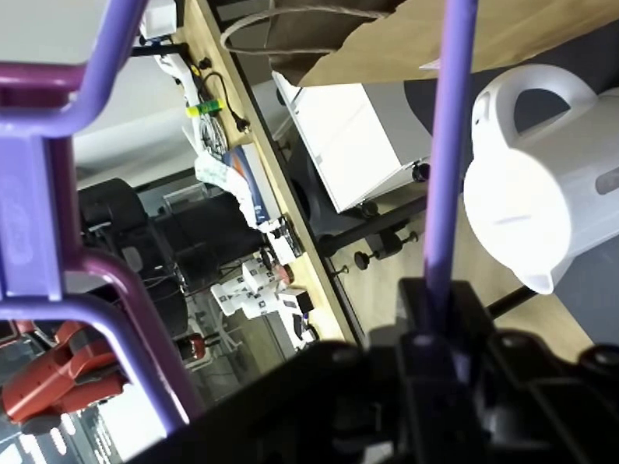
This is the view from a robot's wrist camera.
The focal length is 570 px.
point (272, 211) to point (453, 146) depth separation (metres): 1.6
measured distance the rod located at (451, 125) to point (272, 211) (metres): 1.6
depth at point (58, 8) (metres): 1.9
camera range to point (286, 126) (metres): 2.3
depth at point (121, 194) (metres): 2.2
